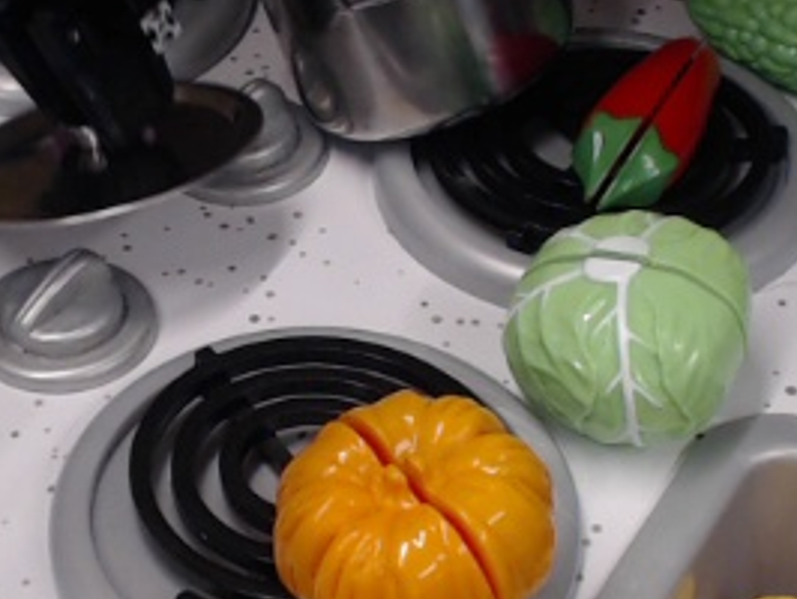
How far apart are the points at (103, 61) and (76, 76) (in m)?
0.008
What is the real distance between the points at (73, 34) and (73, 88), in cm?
2.1
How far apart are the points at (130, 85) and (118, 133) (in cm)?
1.5
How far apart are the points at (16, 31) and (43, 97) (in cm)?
2.2
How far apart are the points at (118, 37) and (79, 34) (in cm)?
1.3
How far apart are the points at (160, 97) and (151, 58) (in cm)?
1.4
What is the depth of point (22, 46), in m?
0.524
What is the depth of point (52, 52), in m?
0.499
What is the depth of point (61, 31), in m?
0.489
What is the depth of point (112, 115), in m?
0.511
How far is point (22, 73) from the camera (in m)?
0.526
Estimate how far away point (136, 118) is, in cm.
52.5
